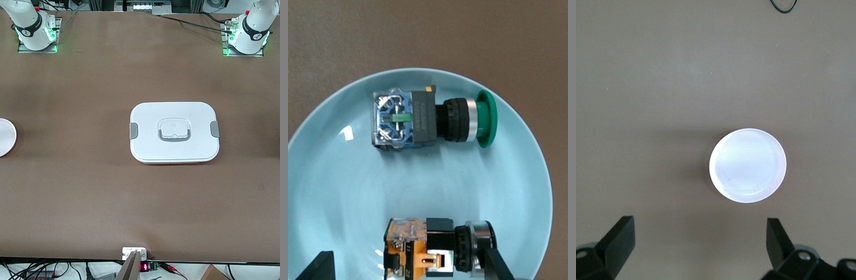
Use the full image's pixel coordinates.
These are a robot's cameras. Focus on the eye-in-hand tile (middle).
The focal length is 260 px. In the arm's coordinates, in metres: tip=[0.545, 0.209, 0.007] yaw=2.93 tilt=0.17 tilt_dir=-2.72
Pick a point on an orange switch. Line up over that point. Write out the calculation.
Orange switch: at (425, 257)
Spot straight below the gripper: (411, 254)
Gap right in the picture ~ 0.007 m
Gap up in the picture ~ 0.005 m
Picture right, in the arm's axes = (cos(yaw), sin(yaw)) = (cos(2.93), sin(2.93)) = (-0.978, 0.210)
Picture up, in the arm's axes = (-sin(yaw), cos(yaw)) = (-0.210, -0.978)
Move = gap right * picture right + gap up * picture up = 0.007 * (-0.978, 0.210) + 0.005 * (-0.210, -0.978) = (-0.008, -0.003) m
Target = tip + move = (0.545, 0.209) + (-0.008, -0.003) = (0.537, 0.206) m
Distance to move = sqrt((-0.008)**2 + (-0.003)**2) = 0.009 m
Lined up to begin with (within 0.02 m)? 0.009 < 0.02, so yes
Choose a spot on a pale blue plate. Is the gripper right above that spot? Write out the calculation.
Pale blue plate: at (313, 215)
Spot straight below the gripper: (411, 254)
Gap right in the picture ~ -0.064 m
Gap up in the picture ~ 0.026 m
Picture right, in the arm's axes = (cos(yaw), sin(yaw)) = (cos(2.93), sin(2.93)) = (-0.978, 0.210)
Picture up, in the arm's axes = (-sin(yaw), cos(yaw)) = (-0.210, -0.978)
Move = gap right * picture right + gap up * picture up = -0.064 * (-0.978, 0.210) + 0.026 * (-0.210, -0.978) = (0.057, -0.039) m
Target = tip + move = (0.545, 0.209) + (0.057, -0.039) = (0.602, 0.170) m
Distance to move = sqrt(0.057**2 + (-0.039)**2) = 0.069 m
Lined up (within 0.02 m)? 0.069 >= 0.02, so no
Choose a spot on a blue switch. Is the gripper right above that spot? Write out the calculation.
Blue switch: at (419, 120)
Spot straight below the gripper: (411, 254)
Gap right in the picture ~ 0.005 m
Gap up in the picture ~ 0.086 m
Picture right, in the arm's axes = (cos(yaw), sin(yaw)) = (cos(2.93), sin(2.93)) = (-0.978, 0.210)
Picture up, in the arm's axes = (-sin(yaw), cos(yaw)) = (-0.210, -0.978)
Move = gap right * picture right + gap up * picture up = 0.005 * (-0.978, 0.210) + 0.086 * (-0.210, -0.978) = (-0.023, -0.083) m
Target = tip + move = (0.545, 0.209) + (-0.023, -0.083) = (0.522, 0.126) m
Distance to move = sqrt((-0.023)**2 + (-0.083)**2) = 0.086 m
Lined up (within 0.02 m)? 0.086 >= 0.02, so no
